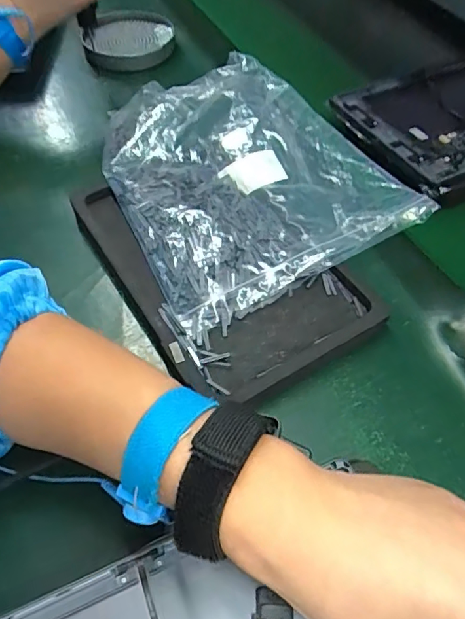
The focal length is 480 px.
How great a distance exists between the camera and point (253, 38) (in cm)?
114.5

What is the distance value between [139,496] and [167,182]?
289 mm

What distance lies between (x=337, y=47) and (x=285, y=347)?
1171 millimetres

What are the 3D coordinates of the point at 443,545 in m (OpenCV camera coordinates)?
(0.078, 0.087, 0.178)

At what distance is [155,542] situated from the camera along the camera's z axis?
254 mm

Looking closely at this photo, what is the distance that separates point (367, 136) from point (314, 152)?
8.0cm

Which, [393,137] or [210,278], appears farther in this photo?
[393,137]

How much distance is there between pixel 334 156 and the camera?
1.471ft

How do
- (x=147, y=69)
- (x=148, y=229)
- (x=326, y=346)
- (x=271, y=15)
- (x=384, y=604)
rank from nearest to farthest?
(x=384, y=604) < (x=326, y=346) < (x=148, y=229) < (x=147, y=69) < (x=271, y=15)

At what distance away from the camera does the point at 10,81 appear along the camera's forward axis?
0.539 meters

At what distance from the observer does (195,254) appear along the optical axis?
37.1 cm

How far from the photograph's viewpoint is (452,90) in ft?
1.842

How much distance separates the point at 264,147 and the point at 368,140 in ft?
0.378

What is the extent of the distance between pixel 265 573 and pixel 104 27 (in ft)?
2.230

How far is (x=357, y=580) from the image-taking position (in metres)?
0.171

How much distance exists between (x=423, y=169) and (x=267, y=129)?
15.2cm

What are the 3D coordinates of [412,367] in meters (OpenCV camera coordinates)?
(0.131, 0.042, 0.350)

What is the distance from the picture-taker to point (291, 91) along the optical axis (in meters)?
0.490

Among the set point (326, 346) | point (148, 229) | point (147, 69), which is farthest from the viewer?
point (147, 69)

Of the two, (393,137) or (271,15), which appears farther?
(271,15)

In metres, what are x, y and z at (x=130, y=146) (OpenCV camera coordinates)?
(-0.092, -0.147, 0.436)

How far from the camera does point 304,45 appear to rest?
1.215 m

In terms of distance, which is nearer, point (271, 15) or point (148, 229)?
point (148, 229)
